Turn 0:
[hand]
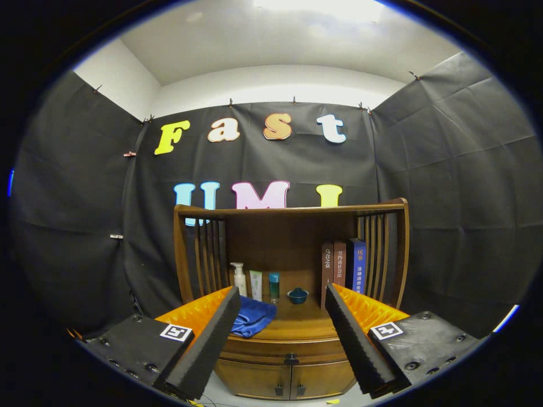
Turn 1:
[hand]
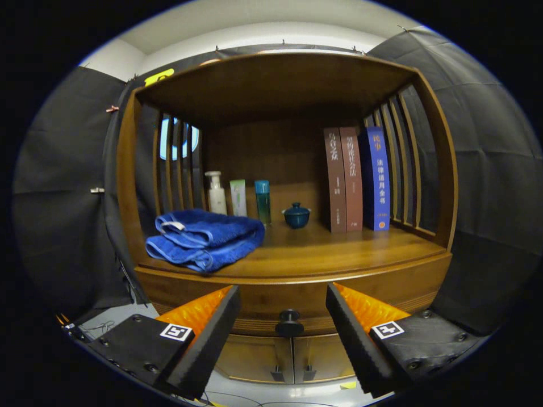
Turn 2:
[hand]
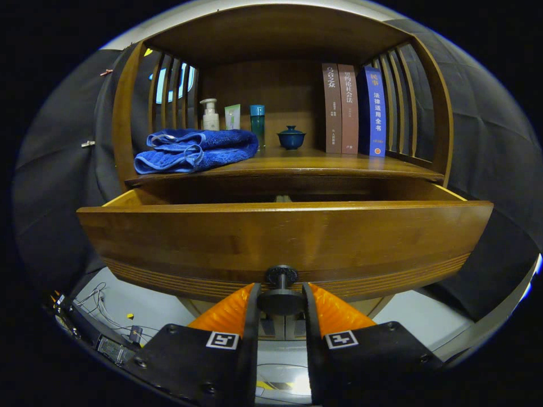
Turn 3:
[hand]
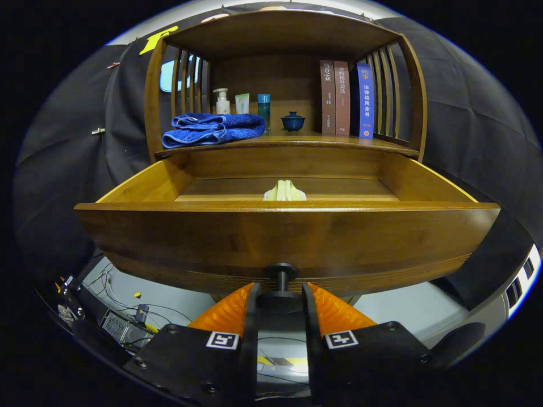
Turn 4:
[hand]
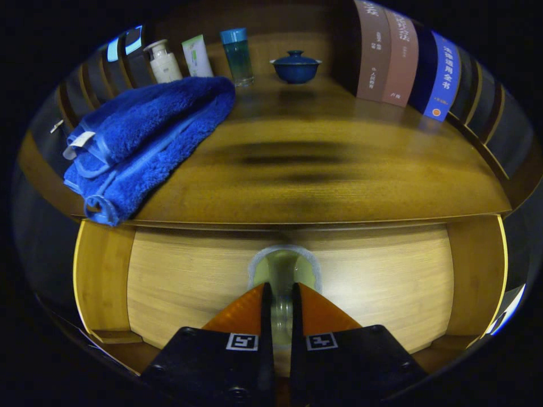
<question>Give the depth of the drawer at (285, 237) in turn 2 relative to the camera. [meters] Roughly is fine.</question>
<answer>Approximately 0.13 metres.</answer>
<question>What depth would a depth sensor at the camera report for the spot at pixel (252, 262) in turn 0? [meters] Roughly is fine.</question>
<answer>Approximately 0.71 metres.</answer>
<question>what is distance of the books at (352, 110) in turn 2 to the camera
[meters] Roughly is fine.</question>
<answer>Approximately 0.33 metres.</answer>
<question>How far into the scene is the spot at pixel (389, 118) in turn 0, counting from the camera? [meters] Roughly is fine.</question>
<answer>Approximately 0.98 metres.</answer>
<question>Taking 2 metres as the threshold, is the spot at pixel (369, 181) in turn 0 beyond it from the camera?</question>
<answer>No.</answer>
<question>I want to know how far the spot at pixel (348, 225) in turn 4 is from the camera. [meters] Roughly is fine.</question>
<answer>Approximately 0.10 metres.</answer>
